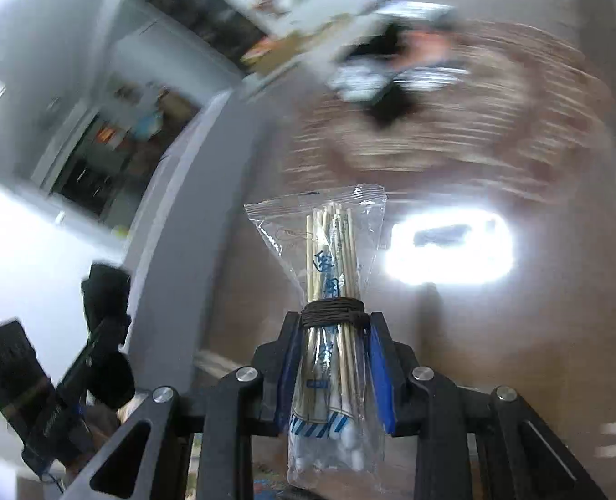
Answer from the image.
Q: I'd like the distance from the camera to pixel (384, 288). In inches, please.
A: Approximately 7.8 inches.
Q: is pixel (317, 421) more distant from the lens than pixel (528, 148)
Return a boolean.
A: False
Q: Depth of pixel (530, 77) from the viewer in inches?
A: Approximately 6.2 inches.
